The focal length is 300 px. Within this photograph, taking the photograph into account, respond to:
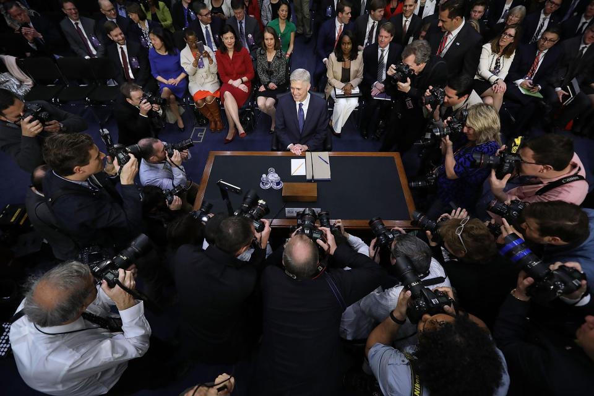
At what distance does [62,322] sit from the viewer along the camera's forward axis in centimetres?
147

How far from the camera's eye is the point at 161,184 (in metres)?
2.92

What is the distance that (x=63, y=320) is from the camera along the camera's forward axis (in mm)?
1468

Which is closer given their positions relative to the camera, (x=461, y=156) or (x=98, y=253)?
(x=98, y=253)

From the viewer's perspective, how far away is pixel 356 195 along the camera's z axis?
2.91m

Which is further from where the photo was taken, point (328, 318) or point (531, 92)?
point (531, 92)

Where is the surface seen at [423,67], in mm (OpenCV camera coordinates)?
(1464, -1507, 3436)

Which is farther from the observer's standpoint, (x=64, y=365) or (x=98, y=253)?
(x=98, y=253)

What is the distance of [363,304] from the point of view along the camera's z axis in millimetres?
2139

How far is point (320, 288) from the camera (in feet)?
5.86

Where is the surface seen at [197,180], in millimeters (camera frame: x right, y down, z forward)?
(-1382, -237, 4133)

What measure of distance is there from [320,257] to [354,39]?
10.9 ft

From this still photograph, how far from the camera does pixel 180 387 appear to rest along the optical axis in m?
2.38

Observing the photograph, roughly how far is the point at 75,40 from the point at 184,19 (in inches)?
73.7

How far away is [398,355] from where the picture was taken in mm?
1581

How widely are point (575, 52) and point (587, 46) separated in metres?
0.18

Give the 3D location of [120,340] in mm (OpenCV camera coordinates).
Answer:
(-994, 799, 1671)

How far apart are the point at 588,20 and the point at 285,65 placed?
4.70 meters

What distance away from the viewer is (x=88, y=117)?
5.05m

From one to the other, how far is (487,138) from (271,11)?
5.32 metres

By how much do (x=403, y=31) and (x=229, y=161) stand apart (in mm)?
3756

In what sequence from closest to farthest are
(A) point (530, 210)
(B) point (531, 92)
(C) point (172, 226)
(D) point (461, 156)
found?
(A) point (530, 210)
(C) point (172, 226)
(D) point (461, 156)
(B) point (531, 92)

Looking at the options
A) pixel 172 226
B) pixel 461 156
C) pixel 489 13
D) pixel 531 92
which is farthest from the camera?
pixel 489 13
